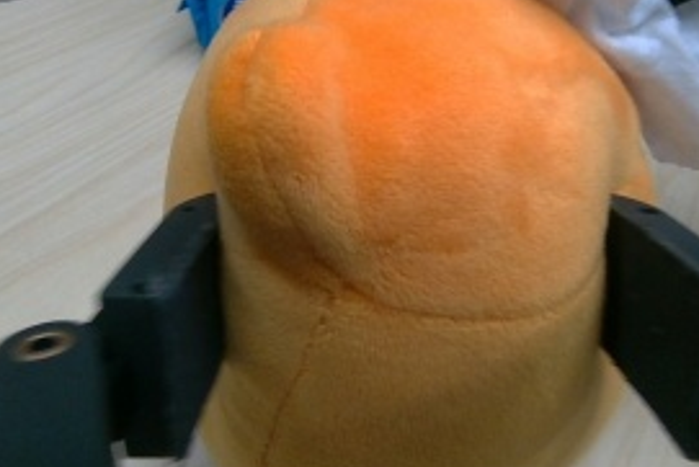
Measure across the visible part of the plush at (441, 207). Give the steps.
Actual span: about 5.6 cm
Edges: (220, 207), (607, 207)
Span in the image = 607 - 220 = 387 px
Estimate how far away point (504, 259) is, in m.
0.073
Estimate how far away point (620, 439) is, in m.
0.173
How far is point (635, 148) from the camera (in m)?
0.096
